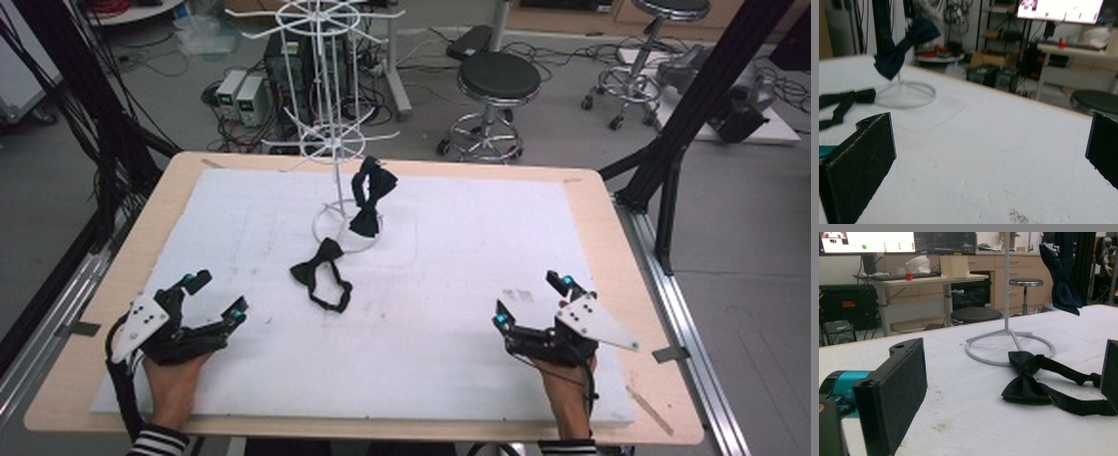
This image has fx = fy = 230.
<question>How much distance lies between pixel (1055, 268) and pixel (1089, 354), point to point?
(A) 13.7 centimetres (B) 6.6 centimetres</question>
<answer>A</answer>
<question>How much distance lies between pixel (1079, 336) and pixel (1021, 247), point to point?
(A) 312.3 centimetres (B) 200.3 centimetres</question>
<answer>A</answer>
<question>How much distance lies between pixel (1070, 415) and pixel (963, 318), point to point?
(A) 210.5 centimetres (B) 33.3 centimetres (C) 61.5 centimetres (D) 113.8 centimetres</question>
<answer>D</answer>
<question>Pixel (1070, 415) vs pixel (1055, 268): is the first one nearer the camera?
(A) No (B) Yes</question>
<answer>B</answer>
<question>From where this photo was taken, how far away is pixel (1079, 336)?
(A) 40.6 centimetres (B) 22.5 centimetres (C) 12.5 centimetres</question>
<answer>A</answer>
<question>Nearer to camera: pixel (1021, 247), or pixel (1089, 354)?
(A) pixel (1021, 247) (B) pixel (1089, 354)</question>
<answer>B</answer>
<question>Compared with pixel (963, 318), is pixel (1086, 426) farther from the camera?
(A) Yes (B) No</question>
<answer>B</answer>
